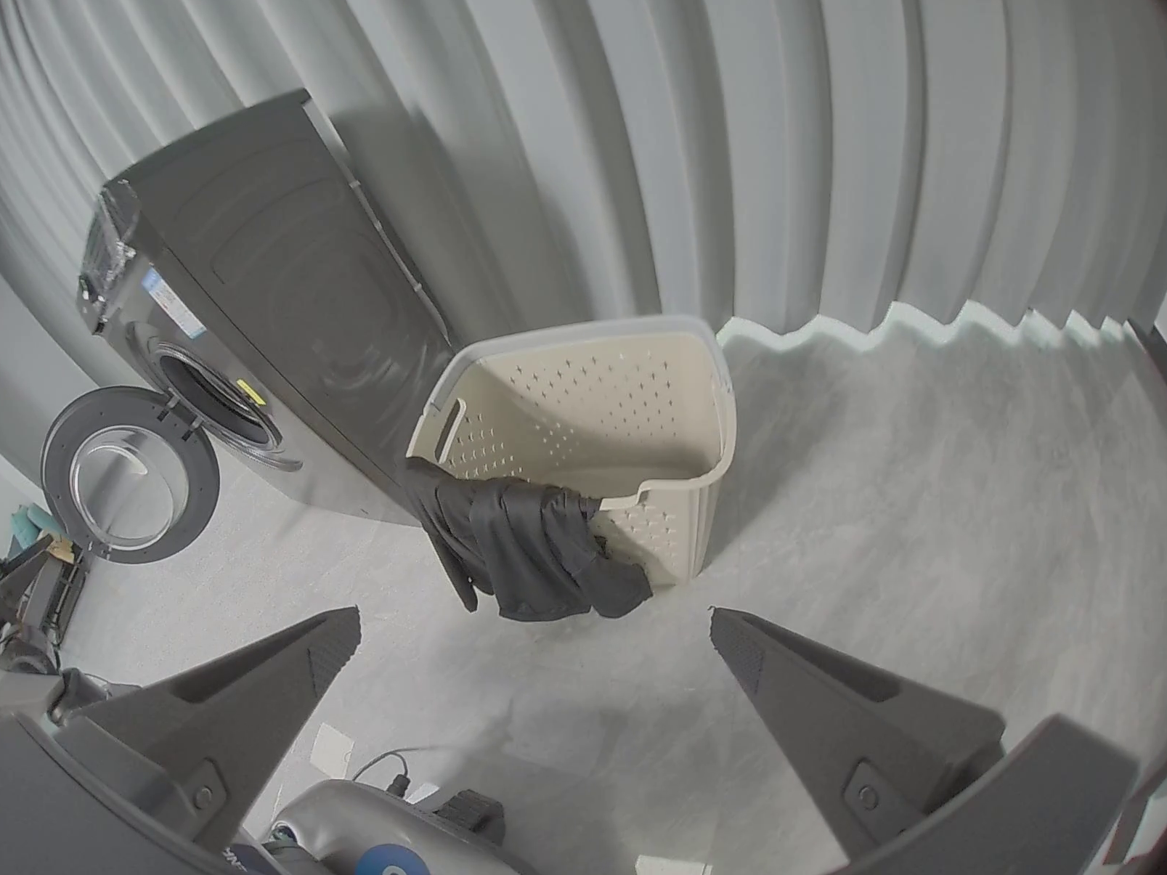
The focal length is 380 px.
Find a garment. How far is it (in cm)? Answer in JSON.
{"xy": [527, 541], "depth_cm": 40.2}
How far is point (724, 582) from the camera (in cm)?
54.3
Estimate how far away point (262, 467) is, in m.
0.866
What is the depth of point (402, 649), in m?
0.667
